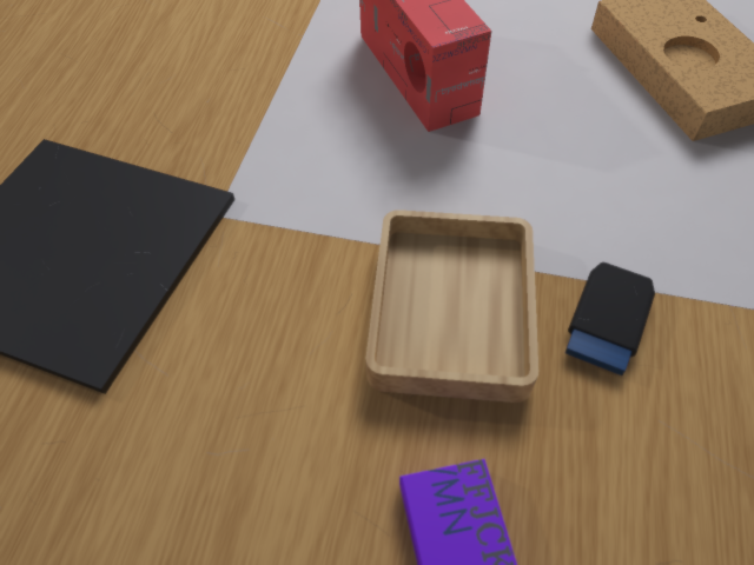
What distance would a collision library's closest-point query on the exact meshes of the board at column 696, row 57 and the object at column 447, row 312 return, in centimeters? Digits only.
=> 11.3
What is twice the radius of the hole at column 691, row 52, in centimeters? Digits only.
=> 2.8
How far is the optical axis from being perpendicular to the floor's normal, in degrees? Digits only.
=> 55
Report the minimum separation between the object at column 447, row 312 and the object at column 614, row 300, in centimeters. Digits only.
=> 1.3
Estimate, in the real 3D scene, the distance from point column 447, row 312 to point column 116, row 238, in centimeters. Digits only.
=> 15.3
